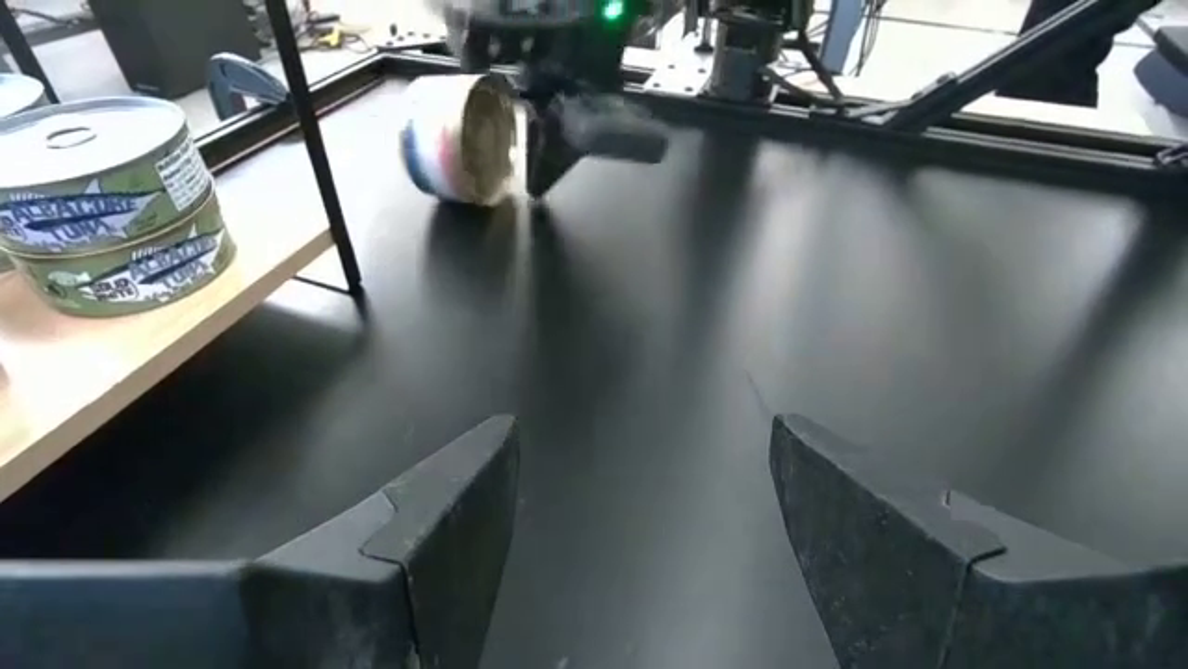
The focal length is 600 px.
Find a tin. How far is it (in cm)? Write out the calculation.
Pixel: (459, 104)
Endpoints: (458, 75), (458, 201)
Size in pixels = 201 − 75 = 126 px
Physical size ≈ 7.9 cm
Distance = focal length × physical size ÷ size in pixels = 600 × 7.9 ÷ 126 = 37.6 cm
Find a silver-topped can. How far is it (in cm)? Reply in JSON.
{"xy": [104, 175], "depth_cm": 23.1}
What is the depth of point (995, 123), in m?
0.501
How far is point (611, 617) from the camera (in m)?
0.211
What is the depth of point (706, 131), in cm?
52.7
